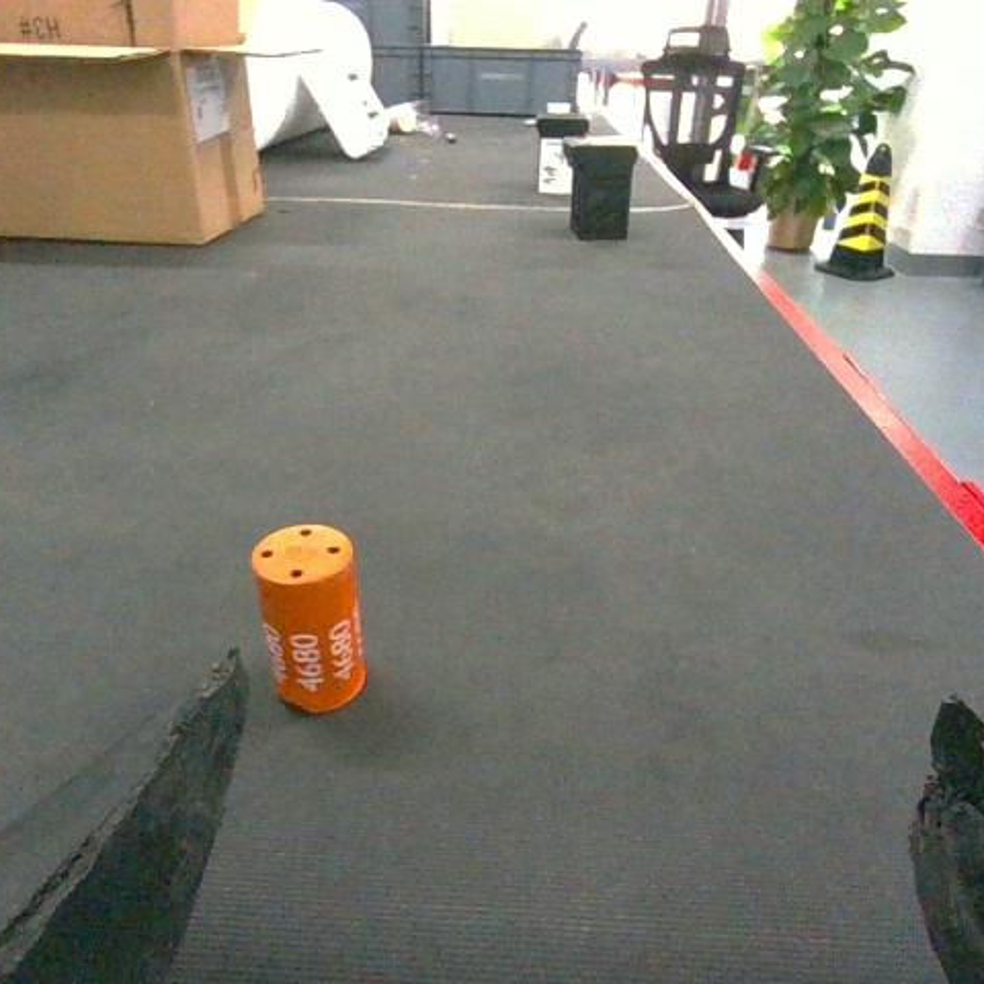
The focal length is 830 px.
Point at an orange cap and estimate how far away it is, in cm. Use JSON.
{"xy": [308, 618], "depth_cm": 36.0}
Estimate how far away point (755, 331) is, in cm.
90.5
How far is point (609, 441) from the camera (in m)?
0.656
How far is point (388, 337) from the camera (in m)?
0.863
